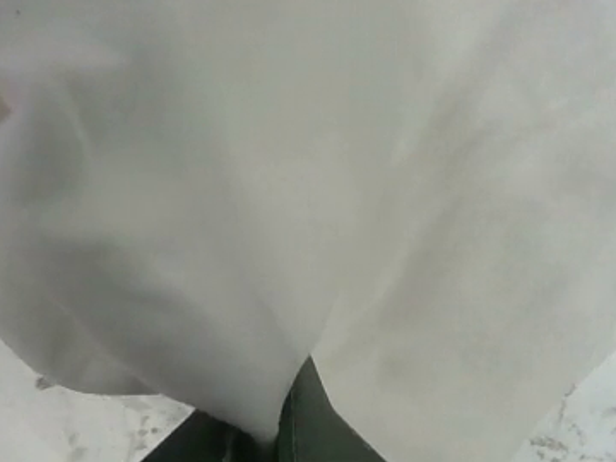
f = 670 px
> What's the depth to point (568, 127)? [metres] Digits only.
0.218
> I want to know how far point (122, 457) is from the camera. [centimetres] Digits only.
28.3
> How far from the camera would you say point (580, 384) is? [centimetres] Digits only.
27.7
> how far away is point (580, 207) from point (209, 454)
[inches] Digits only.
6.9
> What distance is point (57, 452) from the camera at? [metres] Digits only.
0.282
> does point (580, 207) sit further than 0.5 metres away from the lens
No.
